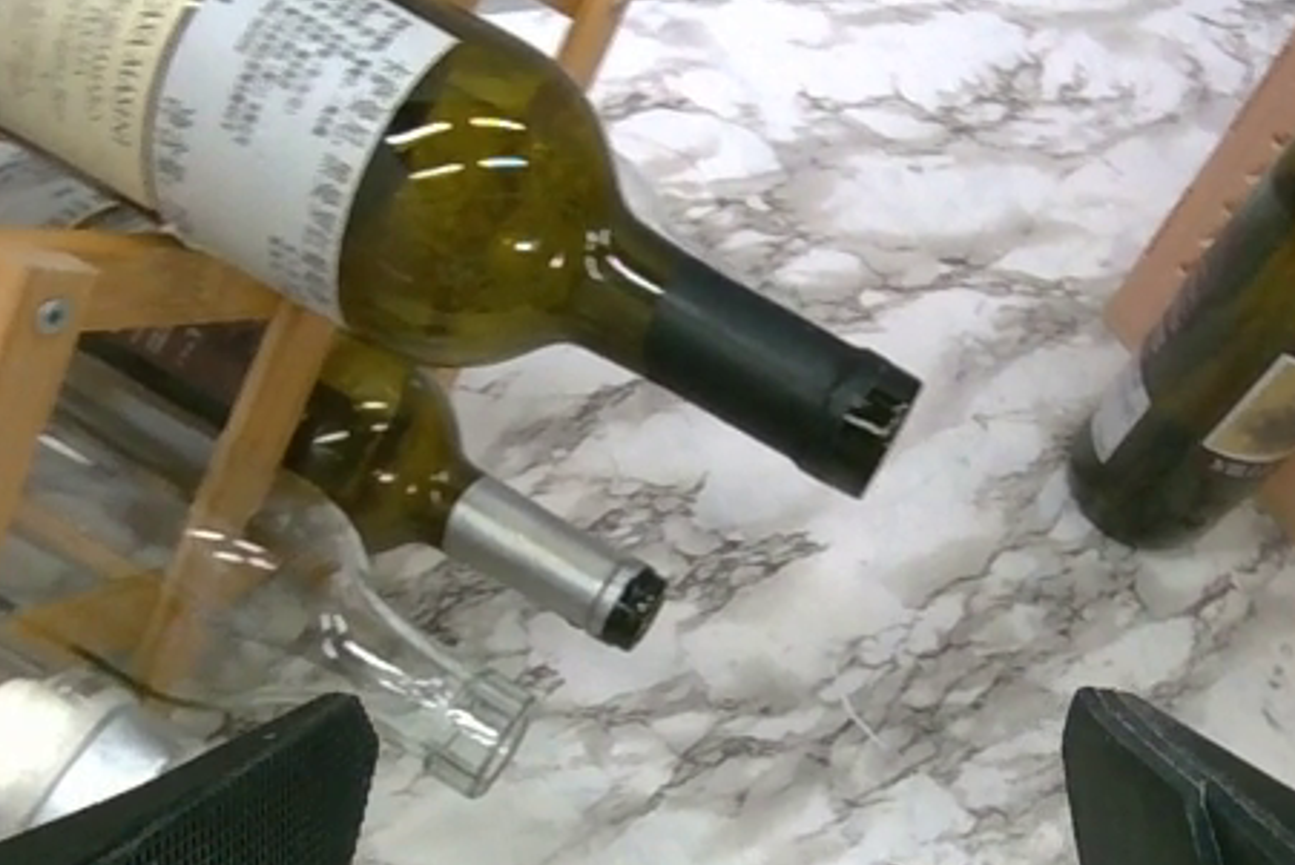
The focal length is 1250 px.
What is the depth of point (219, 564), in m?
0.308
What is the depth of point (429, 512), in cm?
39.0
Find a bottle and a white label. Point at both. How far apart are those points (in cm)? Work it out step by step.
Bottle: at (354, 142), depth ≈ 24.1 cm
White label: at (302, 56), depth ≈ 24.1 cm
Difference across the image ≈ 2.0 cm
Depth difference = 24.1 − 24.1 = 0.0 cm
Straight-line distance = √(difference across the image² + depth difference²) = √(2.0² + 0.0²) = 2.0 cm
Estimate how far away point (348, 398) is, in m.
0.385
